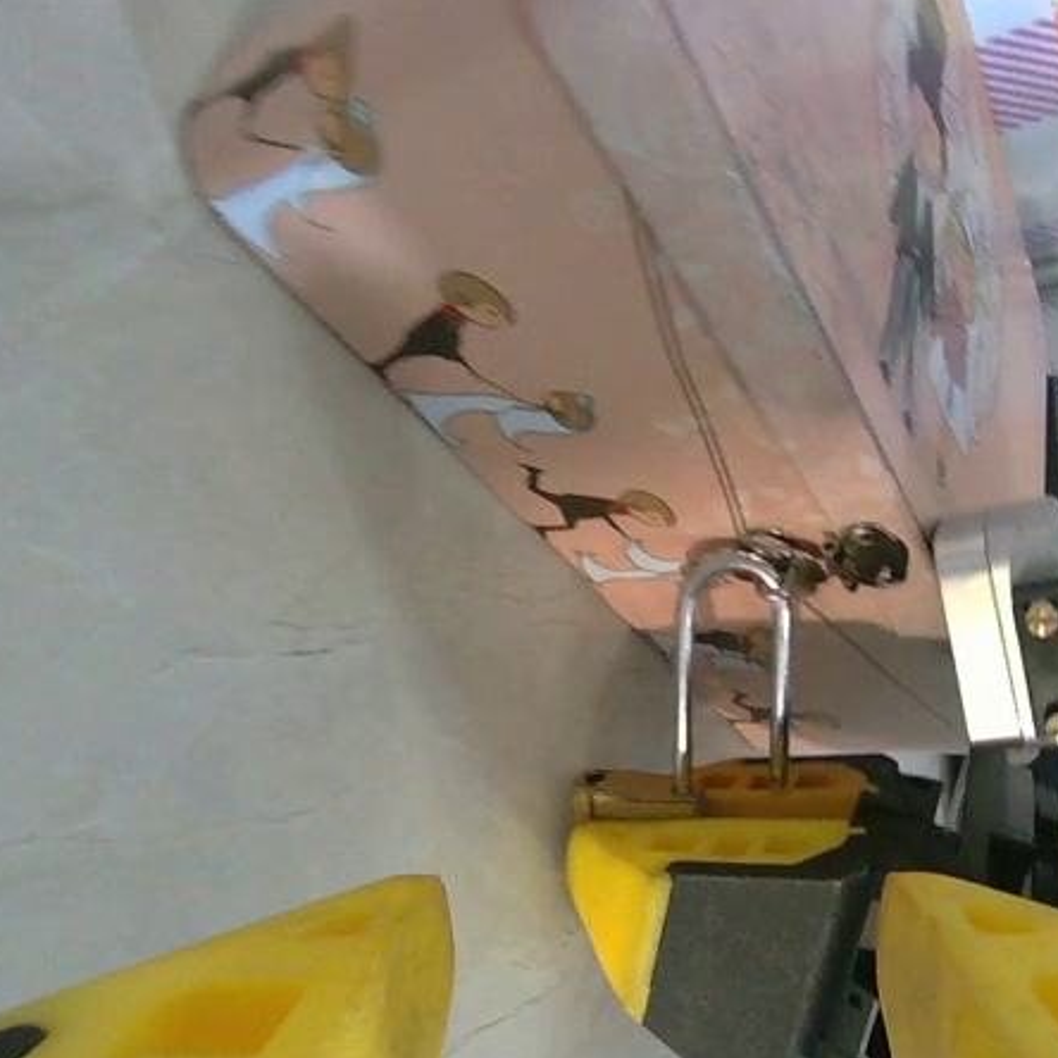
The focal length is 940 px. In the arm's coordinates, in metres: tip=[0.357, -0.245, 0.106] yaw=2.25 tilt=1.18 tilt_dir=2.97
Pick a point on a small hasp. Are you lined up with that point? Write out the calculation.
Small hasp: at (825, 558)
Where the gripper would land if lowered straight down: (142, 879)
Error right in the picture ≈ 0.095 m
Error up in the picture ≈ 0.057 m
Picture right, in the arm's axes = (cos(yaw), sin(yaw)) = (cos(2.25), sin(2.25)) = (-0.628, 0.778)
Picture up, in the arm's axes = (-sin(yaw), cos(yaw)) = (-0.778, -0.628)
Move = error right × picture right + error up × picture up = 0.095 × (-0.628, 0.778) + 0.057 × (-0.778, -0.628) = (-0.104, 0.038) m
Target = tip + move = (0.357, -0.245) + (-0.104, 0.038) = (0.253, -0.207) m
Length of the move = √((-0.104)² + 0.038²) = 0.111 m
Lined up (within 0.02 m)? 0.111 ≥ 0.02, so no
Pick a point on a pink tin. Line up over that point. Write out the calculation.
Pink tin: at (694, 237)
Where the gripper would land if lowered straight down: (142, 879)
Error right in the picture ≈ 0.021 m
Error up in the picture ≈ 0.088 m
Picture right, in the arm's axes = (cos(yaw), sin(yaw)) = (cos(2.25), sin(2.25)) = (-0.628, 0.778)
Picture up, in the arm's axes = (-sin(yaw), cos(yaw)) = (-0.778, -0.628)
Move = error right × picture right + error up × picture up = 0.021 × (-0.628, 0.778) + 0.088 × (-0.778, -0.628) = (-0.082, -0.039) m
Target = tip + move = (0.357, -0.245) + (-0.082, -0.039) = (0.275, -0.284) m
Length of the move = √((-0.082)² + (-0.039)²) = 0.091 m
Lined up before moving (within 0.02 m)? 0.091 ≥ 0.02, so no
